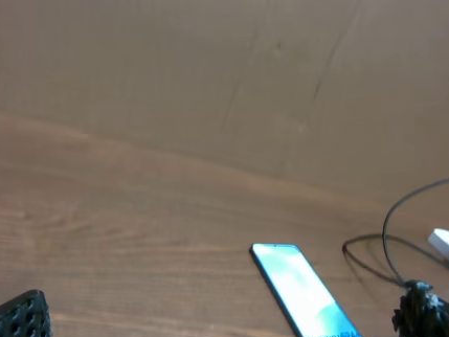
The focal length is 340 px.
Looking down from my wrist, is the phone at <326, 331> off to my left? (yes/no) No.
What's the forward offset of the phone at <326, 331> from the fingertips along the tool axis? 18.1 centimeters.
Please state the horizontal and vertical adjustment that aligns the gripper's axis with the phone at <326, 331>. 11.7 centimeters to the right / 21.6 centimeters down.
